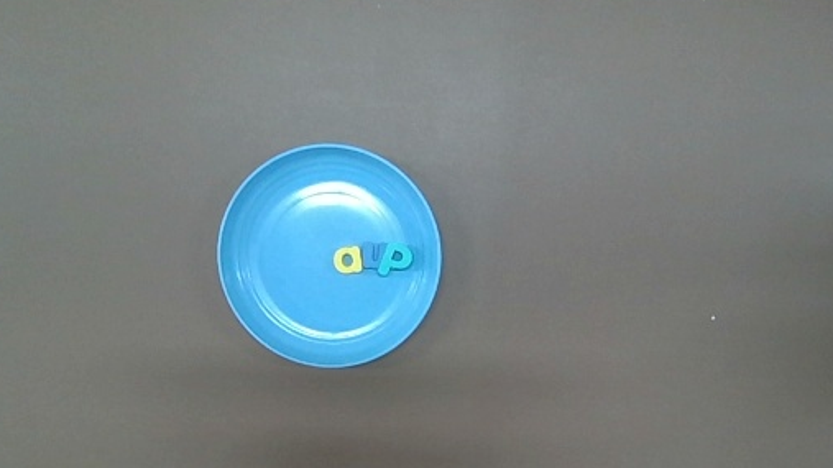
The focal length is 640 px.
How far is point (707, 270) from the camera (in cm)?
59.8
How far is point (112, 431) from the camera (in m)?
0.61
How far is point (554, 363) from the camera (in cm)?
60.8
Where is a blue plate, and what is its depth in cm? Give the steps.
Pixel: (283, 284)
Edge pixels: (249, 175), (410, 335)
Size in the image = sqrt((410 - 249)^2 + (335 - 175)^2) = 227 px
True size ≈ 19.9 cm
Distance = focal length * true size / size in the image = 640 * 19.9 / 227 = 56.1 cm
